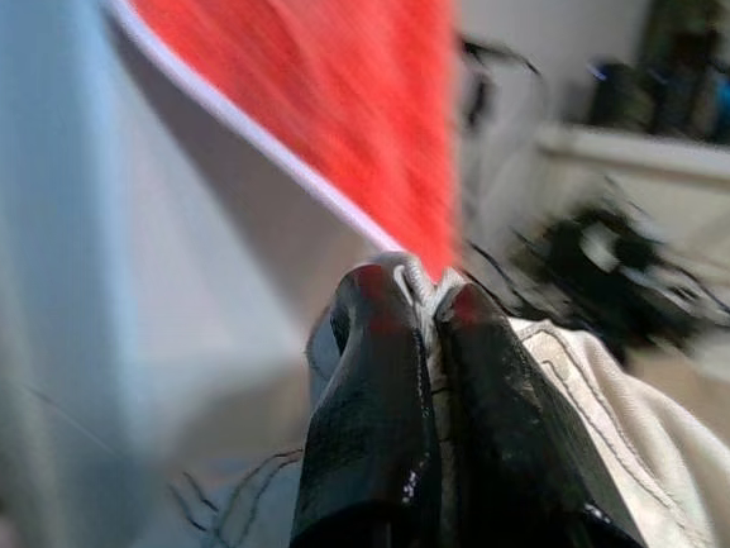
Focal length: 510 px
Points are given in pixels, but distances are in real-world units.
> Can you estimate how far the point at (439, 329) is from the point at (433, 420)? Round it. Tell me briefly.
It comes to 1 inch.
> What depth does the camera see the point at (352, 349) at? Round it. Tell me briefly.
It's 3 inches away.
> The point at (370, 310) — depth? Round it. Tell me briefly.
3 inches.
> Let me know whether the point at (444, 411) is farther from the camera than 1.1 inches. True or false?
True
